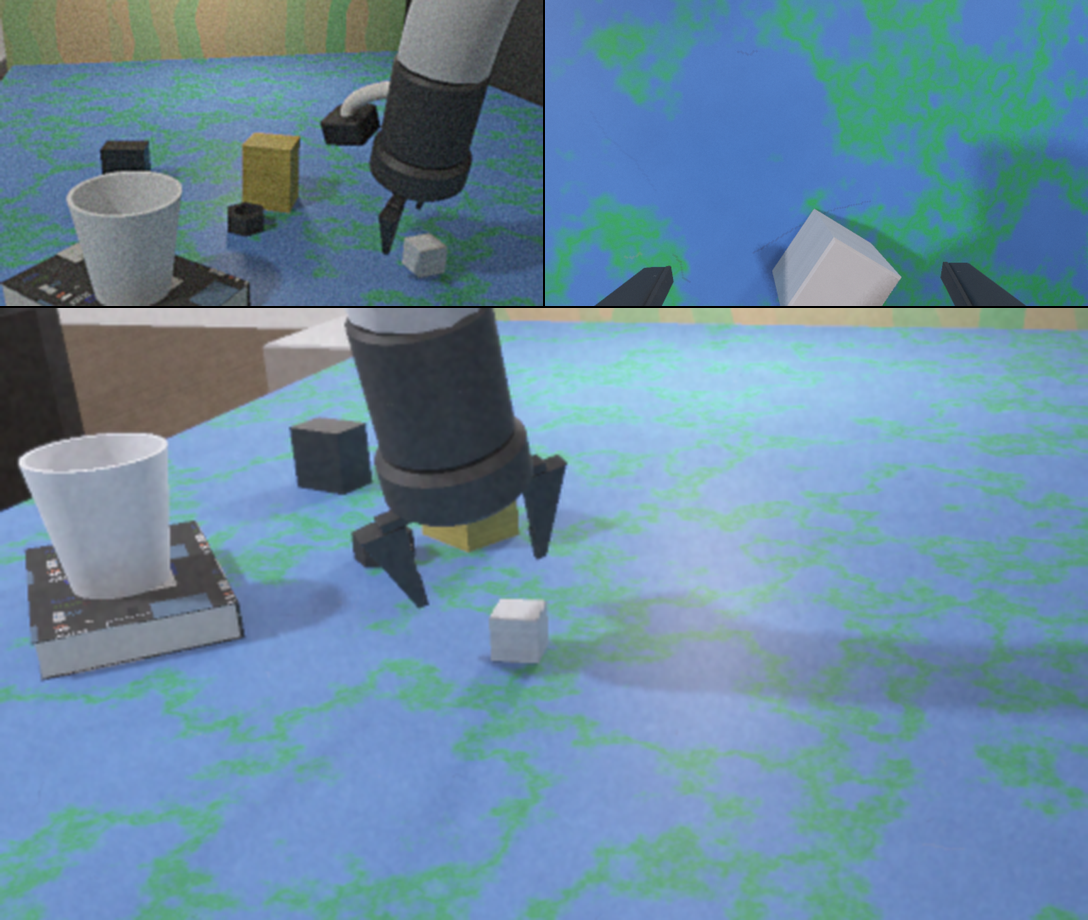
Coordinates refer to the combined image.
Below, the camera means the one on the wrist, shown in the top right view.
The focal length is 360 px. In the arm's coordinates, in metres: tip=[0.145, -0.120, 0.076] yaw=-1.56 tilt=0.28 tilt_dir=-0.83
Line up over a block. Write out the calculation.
Block: at (832, 268)
Spot straight below the gripper: (784, 215)
Error right in the picture ~ 0.011 m
Error up in the picture ~ -0.007 m
Picture right, in the arm's axes = (cos(yaw), sin(yaw)) = (cos(-1.56), sin(-1.56)) = (0.011, -1.000)
Picture up, in the arm's axes = (-sin(yaw), cos(yaw)) = (1.000, 0.011)
Move = error right * picture right + error up * picture up = 0.011 * (0.011, -1.000) + (-0.007) * (1.000, 0.011) = (-0.007, -0.011) m
Target = tip + move = (0.145, -0.120) + (-0.007, -0.011) = (0.138, -0.131) m
Length of the move = sqrt((-0.007)**2 + (-0.011)**2) = 0.013 m
Lined up to begin with (within 0.02 m)? 0.013 < 0.02, so yes
